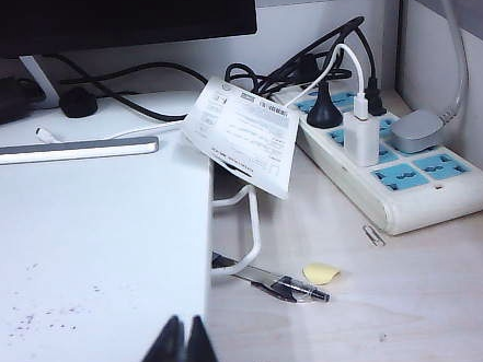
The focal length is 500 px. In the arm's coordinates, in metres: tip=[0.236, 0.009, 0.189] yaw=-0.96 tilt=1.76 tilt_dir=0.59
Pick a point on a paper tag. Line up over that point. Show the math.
Paper tag: pixel (243, 136)
Where the gripper would land: below the picture
Gap right in the picture ~ 0.002 m
Gap up in the picture ~ 0.364 m
Picture right, in the arm's axes = (cos(yaw), sin(yaw)) = (cos(-0.96), sin(-0.96)) = (0.574, -0.819)
Picture up, in the arm's axes = (-sin(yaw), cos(yaw)) = (0.819, 0.574)
Move = gap right * picture right + gap up * picture up = 0.002 * (0.574, -0.819) + 0.364 * (0.819, 0.574) = (0.299, 0.207) m
Target = tip + move = (0.236, 0.009) + (0.299, 0.207) = (0.535, 0.216) m
Distance to move = sqrt(0.299**2 + 0.207**2) = 0.364 m
Lined up before moving (within 0.02 m)? 0.364 >= 0.02, so no
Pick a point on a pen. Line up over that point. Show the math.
Pen: pixel (276, 283)
Where the gripper would land: below the picture
Gap right in the picture ~ 0.020 m
Gap up in the picture ~ 0.229 m
Picture right, in the arm's axes = (cos(yaw), sin(yaw)) = (cos(-0.96), sin(-0.96)) = (0.574, -0.819)
Picture up, in the arm's axes = (-sin(yaw), cos(yaw)) = (0.819, 0.574)
Move = gap right * picture right + gap up * picture up = 0.020 * (0.574, -0.819) + 0.229 * (0.819, 0.574) = (0.199, 0.115) m
Target = tip + move = (0.236, 0.009) + (0.199, 0.115) = (0.435, 0.124) m
Distance to move = sqrt(0.199**2 + 0.115**2) = 0.230 m
Lined up before moving (within 0.02 m)? 0.230 >= 0.02, so no
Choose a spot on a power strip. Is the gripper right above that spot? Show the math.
Power strip: pixel (391, 166)
Where the gripper would land: below the picture
Gap right in the picture ~ 0.130 m
Gap up in the picture ~ 0.323 m
Picture right, in the arm's axes = (cos(yaw), sin(yaw)) = (cos(-0.96), sin(-0.96)) = (0.574, -0.819)
Picture up, in the arm's axes = (-sin(yaw), cos(yaw)) = (0.819, 0.574)
Move = gap right * picture right + gap up * picture up = 0.130 * (0.574, -0.819) + 0.323 * (0.819, 0.574) = (0.339, 0.079) m
Target = tip + move = (0.236, 0.009) + (0.339, 0.079) = (0.575, 0.088) m
Distance to move = sqrt(0.339**2 + 0.079**2) = 0.348 m
Lined up (within 0.02 m)? 0.348 >= 0.02, so no
